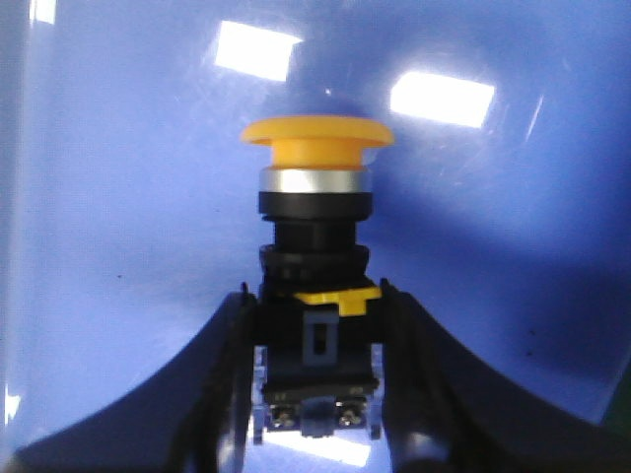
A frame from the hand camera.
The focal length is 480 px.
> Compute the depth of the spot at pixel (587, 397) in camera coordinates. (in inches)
6.4
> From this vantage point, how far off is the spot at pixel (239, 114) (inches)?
6.0
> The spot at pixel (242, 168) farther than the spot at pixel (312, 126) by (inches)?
1.8
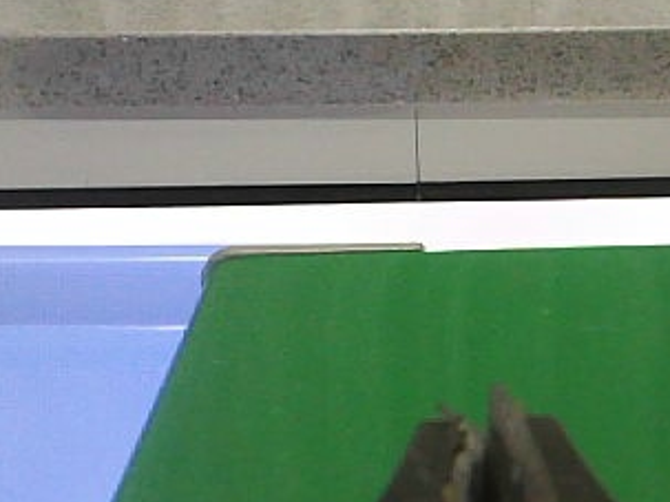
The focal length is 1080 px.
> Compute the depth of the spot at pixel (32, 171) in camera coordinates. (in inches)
24.1
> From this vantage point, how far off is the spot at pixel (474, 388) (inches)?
12.5
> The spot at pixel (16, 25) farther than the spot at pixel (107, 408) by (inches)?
6.0
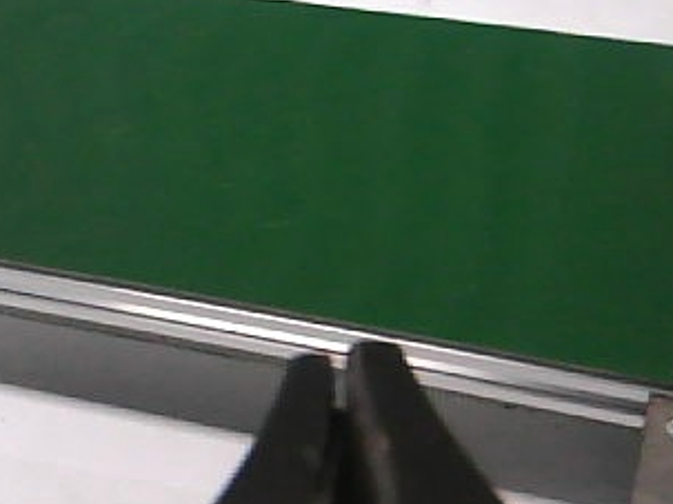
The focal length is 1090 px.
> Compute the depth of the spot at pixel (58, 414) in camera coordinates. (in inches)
15.6
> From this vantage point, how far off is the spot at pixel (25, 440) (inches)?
15.3
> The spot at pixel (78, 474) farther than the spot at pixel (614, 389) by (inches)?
2.7
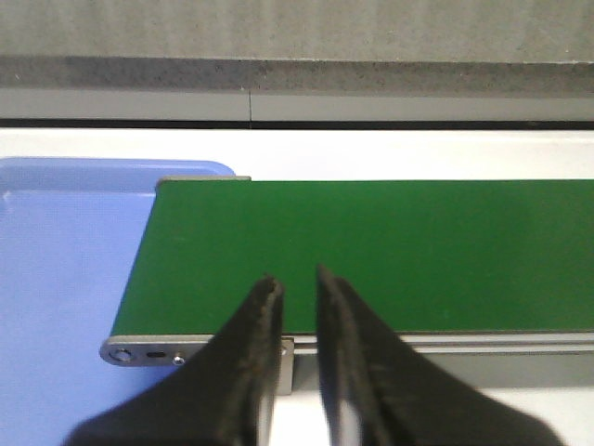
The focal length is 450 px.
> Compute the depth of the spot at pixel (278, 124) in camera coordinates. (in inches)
22.4
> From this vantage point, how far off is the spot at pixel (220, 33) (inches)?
21.8
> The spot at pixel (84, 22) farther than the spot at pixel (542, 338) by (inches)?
11.1
